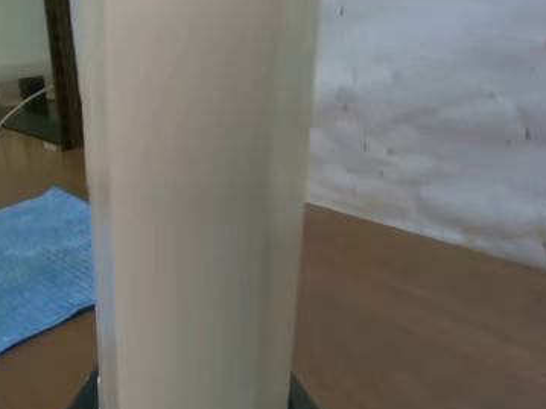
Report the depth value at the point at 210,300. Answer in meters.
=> The point at 210,300 sits about 0.053 m away.
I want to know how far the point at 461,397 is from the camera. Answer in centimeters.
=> Roughly 32.7 cm from the viewpoint.
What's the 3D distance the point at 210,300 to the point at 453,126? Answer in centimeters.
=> About 47.7 cm.
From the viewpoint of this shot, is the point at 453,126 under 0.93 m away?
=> yes
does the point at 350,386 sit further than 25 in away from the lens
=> no
